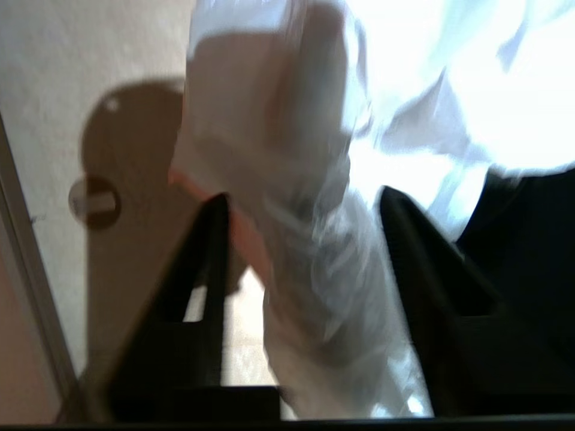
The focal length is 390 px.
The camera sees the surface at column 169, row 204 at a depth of 42.2 centimeters.
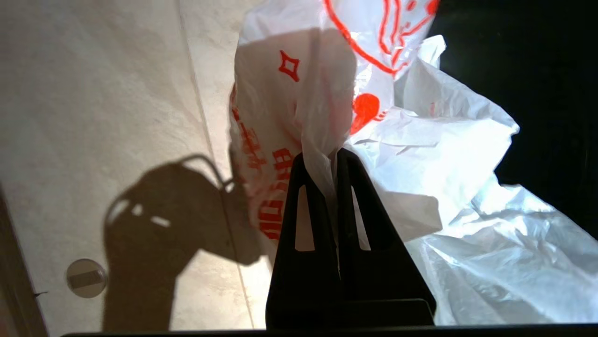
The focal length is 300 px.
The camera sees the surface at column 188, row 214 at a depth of 43.4 centimeters.
